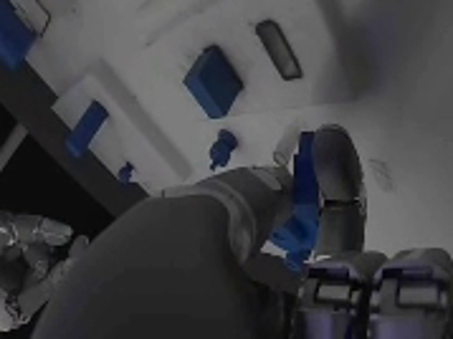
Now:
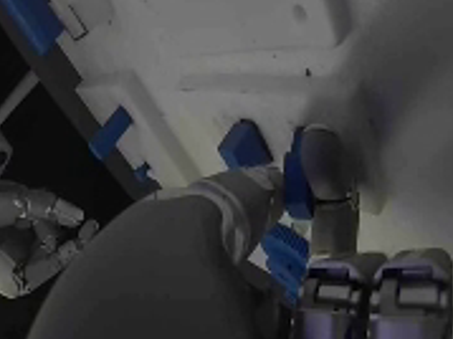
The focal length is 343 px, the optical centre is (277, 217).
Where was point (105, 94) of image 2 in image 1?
[77, 94]
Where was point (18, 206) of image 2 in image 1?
[5, 233]
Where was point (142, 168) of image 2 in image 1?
[125, 169]
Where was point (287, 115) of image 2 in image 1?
[245, 16]
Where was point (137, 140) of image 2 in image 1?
[115, 135]
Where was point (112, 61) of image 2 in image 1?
[81, 57]
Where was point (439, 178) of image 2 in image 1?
[409, 33]
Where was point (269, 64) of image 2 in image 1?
out of view
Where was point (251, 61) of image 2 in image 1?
out of view
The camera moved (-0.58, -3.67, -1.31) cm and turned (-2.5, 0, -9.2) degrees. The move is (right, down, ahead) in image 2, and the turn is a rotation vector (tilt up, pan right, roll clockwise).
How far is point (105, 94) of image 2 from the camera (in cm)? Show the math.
Match in image 1: (77, 94)
Lens distortion: too large to triangulate
Depth by eye ≈ 26.3 cm
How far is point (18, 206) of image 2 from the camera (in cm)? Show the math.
Match in image 1: (5, 233)
Lens distortion: too large to triangulate
Depth by eye ≈ 30.4 cm
